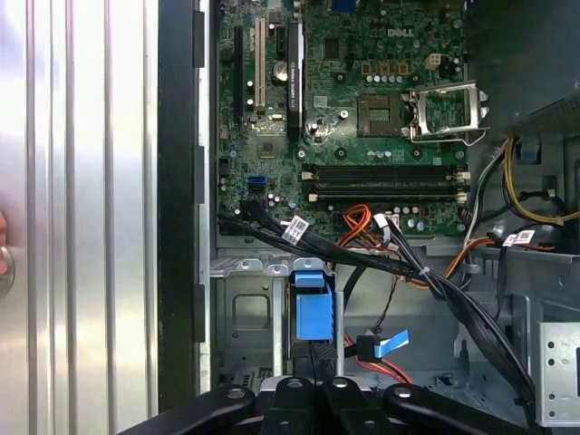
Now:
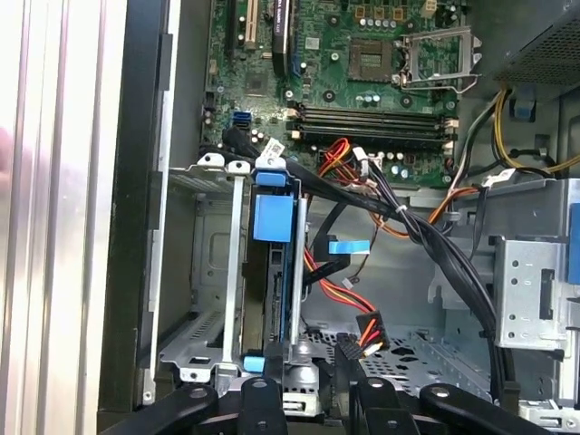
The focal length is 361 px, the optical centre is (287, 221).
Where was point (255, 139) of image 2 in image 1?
[271, 203]
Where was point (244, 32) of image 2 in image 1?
[253, 97]
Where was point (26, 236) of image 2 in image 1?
[46, 310]
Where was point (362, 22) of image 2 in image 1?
[369, 78]
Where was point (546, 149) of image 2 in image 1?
[553, 189]
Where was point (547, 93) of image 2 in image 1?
[552, 137]
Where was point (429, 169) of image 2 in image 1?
[443, 219]
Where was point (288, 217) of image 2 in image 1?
[328, 315]
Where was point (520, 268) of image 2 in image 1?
[556, 349]
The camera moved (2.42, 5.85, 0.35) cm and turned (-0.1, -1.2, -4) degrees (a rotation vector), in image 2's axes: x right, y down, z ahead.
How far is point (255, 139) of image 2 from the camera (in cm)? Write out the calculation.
Match in image 1: (271, 203)
Lens distortion: small
Without the rotation = (271, 203) rotated by (0.1, 1.2, 4) degrees = (280, 202)
Disparity in y = 202 - 139 = 63 px
Pixels from centre = 202 - 221 = -19 px
Depth = (focal length * move down - pixels from centre * move ahead) / disparity = (361 * 5.85 - (-19) * 0.35) / 63 = (2111.85 - (-6.65)) / 63 = 2118.5 / 63 = 33.6 cm
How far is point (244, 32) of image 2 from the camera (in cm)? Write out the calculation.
Match in image 1: (253, 97)
Lens distortion: small
Without the rotation = (253, 97) rotated by (0.1, 1.2, 4) degrees = (269, 95)
Disparity in y = 95 - 32 = 63 px
Pixels from centre = 95 - 221 = -126 px
Depth = (focal length * move down - pixels from centre * move ahead) / disparity = (361 * 5.85 - (-126) * 0.35) / 63 = (2111.85 - (-44.1)) / 63 = 2155.95 / 63 = 34.2 cm
